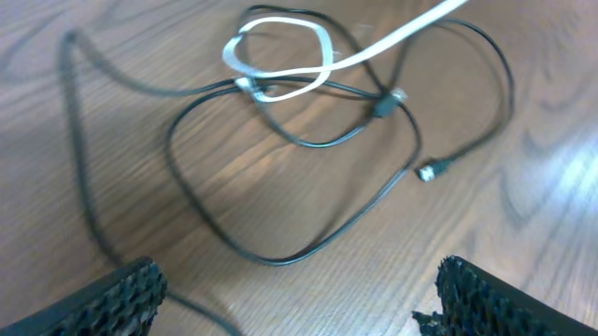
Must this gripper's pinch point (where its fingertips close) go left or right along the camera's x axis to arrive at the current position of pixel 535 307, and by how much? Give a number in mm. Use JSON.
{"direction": "right", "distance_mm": 52}

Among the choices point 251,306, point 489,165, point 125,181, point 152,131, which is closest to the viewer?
point 251,306

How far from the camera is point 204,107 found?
295 millimetres

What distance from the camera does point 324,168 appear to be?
28.9 centimetres

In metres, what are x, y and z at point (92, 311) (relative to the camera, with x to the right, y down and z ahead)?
(-0.048, 0.033, 0.069)

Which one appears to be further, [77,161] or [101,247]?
[77,161]

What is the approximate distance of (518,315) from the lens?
0.07 m

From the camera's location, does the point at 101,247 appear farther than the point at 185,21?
No

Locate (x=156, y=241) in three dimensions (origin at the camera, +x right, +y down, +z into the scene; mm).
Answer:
(-115, 57, 238)

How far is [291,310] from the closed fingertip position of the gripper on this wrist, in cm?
15.7

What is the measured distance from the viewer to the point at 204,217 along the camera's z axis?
0.25 meters

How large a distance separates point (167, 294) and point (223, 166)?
11.1 cm

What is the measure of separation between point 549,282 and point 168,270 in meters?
0.34

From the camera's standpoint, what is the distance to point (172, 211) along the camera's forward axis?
0.25 metres

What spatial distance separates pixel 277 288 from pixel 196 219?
0.282 feet

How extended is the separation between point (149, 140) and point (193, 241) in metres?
0.10

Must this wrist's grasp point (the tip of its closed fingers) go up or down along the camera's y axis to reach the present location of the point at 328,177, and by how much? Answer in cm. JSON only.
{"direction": "up", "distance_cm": 2.5}

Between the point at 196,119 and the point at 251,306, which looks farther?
the point at 196,119

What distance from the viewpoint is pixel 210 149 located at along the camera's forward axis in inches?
10.94

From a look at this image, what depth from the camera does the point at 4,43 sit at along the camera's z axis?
0.29 m

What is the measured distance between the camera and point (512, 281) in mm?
271

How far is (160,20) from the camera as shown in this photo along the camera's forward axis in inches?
13.10

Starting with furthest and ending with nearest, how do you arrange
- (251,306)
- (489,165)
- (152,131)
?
(489,165) → (152,131) → (251,306)

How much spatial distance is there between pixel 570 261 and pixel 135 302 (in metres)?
0.37

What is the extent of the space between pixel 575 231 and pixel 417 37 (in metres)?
0.28

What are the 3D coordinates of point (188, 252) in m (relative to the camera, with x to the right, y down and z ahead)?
(-0.089, 0.066, 0.239)

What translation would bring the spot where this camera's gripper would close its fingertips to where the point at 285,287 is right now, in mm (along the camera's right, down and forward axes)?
(-12, 61, 144)
